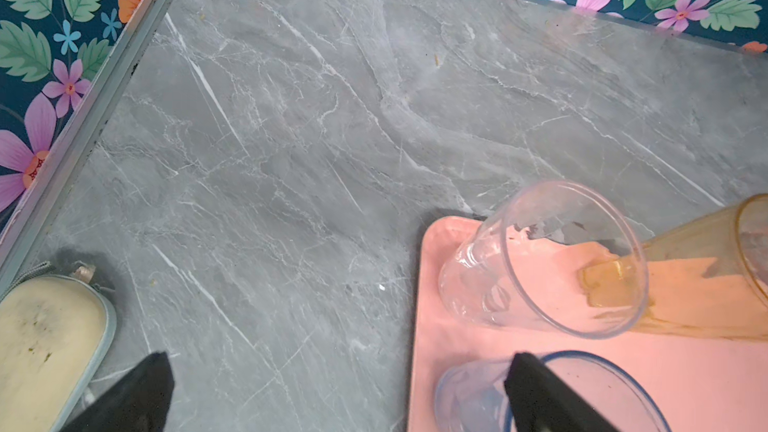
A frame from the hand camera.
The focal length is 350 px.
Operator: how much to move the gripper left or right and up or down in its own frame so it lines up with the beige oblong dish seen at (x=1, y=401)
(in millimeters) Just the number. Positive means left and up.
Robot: (215, -129)
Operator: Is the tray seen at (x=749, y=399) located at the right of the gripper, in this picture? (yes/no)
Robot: Yes.
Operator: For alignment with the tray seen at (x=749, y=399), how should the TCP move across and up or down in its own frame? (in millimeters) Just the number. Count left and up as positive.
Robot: (-352, -214)
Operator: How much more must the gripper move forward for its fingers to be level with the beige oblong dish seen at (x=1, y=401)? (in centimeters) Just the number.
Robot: 7.1
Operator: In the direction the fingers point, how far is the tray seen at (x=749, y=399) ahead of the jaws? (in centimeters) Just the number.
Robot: 12.5
